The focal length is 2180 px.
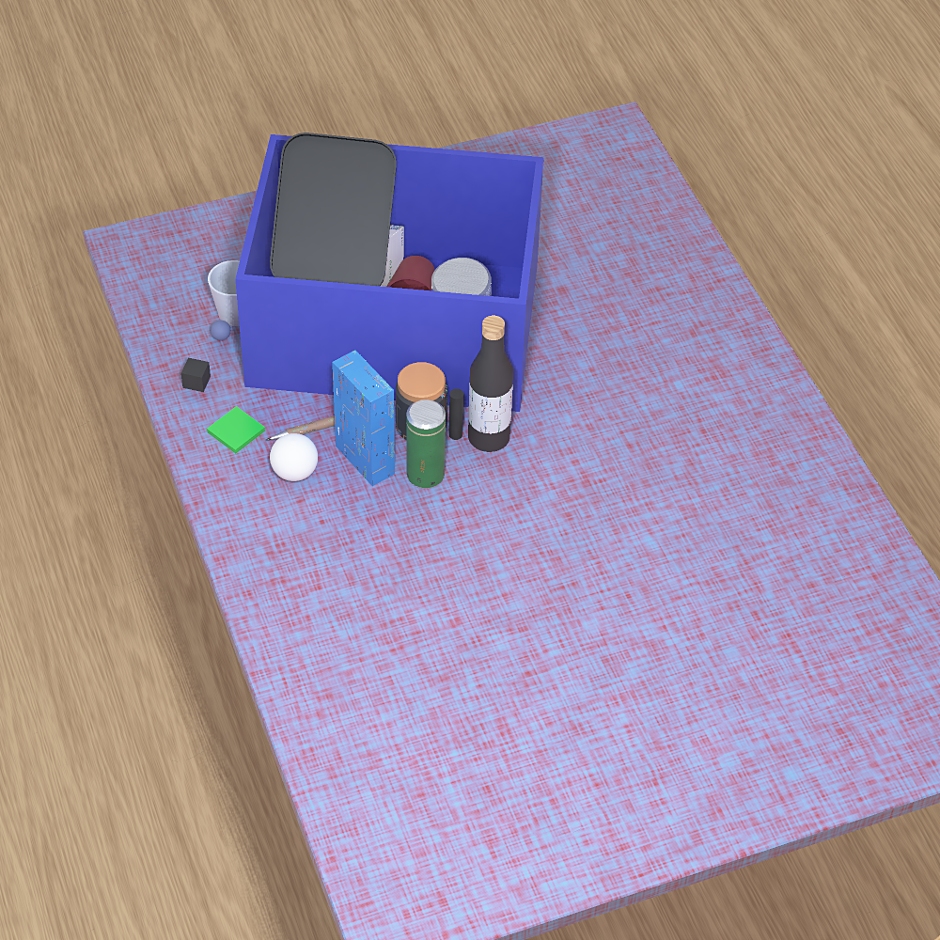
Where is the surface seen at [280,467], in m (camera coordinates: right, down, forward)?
(-0.261, -0.003, 2.999)

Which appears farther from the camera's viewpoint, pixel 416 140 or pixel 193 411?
pixel 416 140

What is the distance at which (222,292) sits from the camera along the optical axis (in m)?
3.23

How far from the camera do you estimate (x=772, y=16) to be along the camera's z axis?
15.435 feet

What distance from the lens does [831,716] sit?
9.201 ft

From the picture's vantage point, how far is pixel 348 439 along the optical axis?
9.937 feet

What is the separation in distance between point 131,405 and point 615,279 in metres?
1.07

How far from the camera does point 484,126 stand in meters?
4.46

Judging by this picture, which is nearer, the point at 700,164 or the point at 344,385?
the point at 344,385

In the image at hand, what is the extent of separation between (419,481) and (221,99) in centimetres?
172.6

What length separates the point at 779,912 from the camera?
3.31 meters

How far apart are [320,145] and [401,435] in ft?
1.40

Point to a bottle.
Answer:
[491,390]

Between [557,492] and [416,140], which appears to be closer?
[557,492]

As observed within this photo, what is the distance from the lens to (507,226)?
10.668 feet

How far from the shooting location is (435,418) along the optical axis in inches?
115.78

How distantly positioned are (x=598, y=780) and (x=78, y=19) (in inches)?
100.36

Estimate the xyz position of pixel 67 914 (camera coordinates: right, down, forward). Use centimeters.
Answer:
(-60.8, 67.1, 328.8)

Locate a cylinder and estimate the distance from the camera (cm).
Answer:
(456, 414), 305.2 cm
